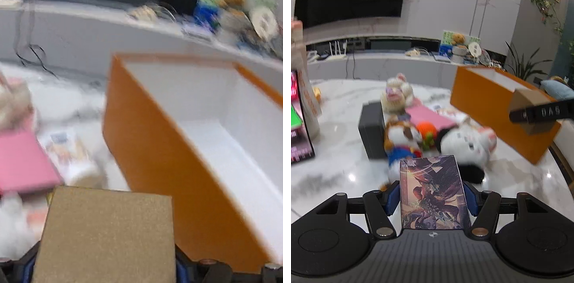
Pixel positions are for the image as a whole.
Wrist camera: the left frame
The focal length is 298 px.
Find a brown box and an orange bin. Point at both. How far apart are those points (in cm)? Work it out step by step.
Brown box: at (105, 246), depth ≈ 10.8 cm
Orange bin: at (242, 163), depth ≈ 41.1 cm
Difference across the image ≈ 20.9 cm
Depth difference = 41.1 - 10.8 = 30.3 cm
Straight-line distance = sqrt(difference across the image^2 + depth difference^2) = sqrt(20.9^2 + 30.3^2) = 36.8 cm
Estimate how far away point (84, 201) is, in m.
0.122
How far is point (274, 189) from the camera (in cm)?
37.6
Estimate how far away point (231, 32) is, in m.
1.228
